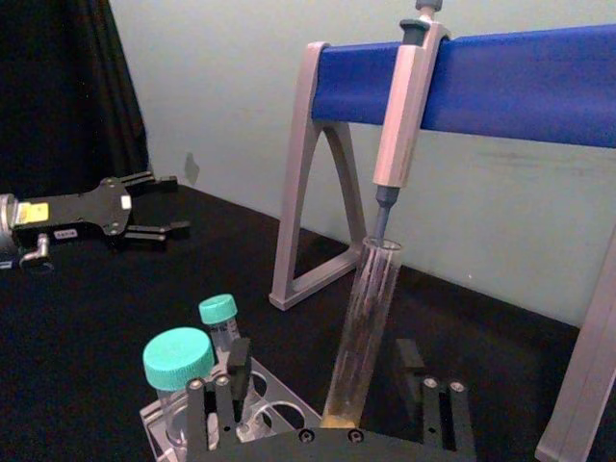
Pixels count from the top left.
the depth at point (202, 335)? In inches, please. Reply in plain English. The camera is separated from point (202, 335) by 8.1 in.
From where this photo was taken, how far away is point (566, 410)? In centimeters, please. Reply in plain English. Along the camera's viewing axis, point (566, 410) is 24.0 cm out.
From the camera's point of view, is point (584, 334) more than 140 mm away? Yes.
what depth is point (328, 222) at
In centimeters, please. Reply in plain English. In camera coordinates, point (328, 222) has a depth of 59.4 cm.
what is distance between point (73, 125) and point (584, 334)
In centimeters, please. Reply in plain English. The distance separating point (73, 125) and point (584, 334) is roughly 102.7 cm.
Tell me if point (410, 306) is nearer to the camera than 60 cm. Yes.
